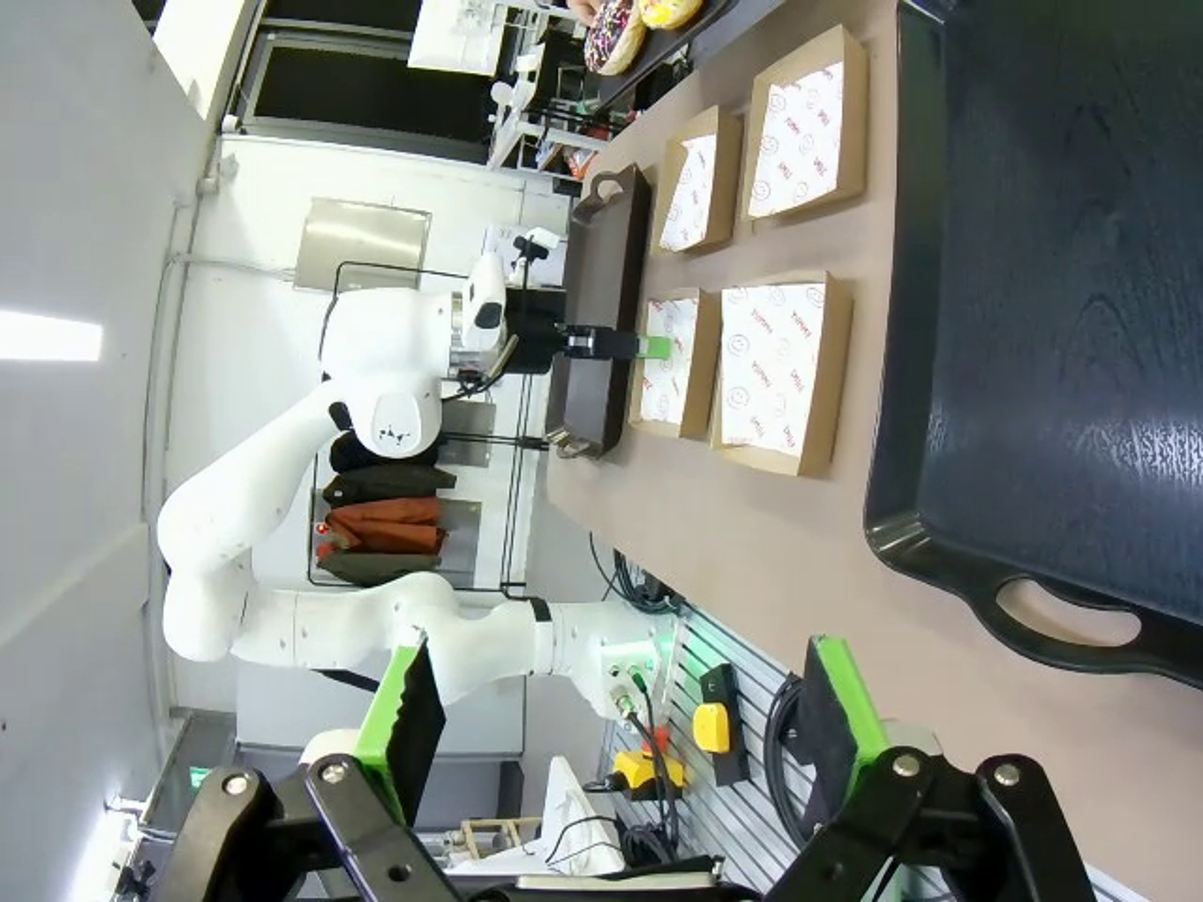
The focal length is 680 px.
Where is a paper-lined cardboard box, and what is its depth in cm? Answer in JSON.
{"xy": [670, 389], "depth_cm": 68.7}
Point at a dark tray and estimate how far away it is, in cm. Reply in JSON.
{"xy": [1038, 455], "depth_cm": 29.5}
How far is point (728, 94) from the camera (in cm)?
64.0
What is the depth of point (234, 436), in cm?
380.7
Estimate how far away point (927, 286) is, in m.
0.368
